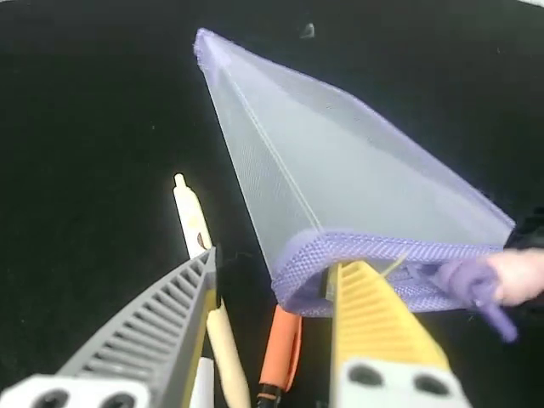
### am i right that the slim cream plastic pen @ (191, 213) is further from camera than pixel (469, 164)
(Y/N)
N

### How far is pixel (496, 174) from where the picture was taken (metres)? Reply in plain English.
Looks like 0.284 m.

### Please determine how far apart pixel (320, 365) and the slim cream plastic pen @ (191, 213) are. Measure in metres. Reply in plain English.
Somewhere around 0.112 m.

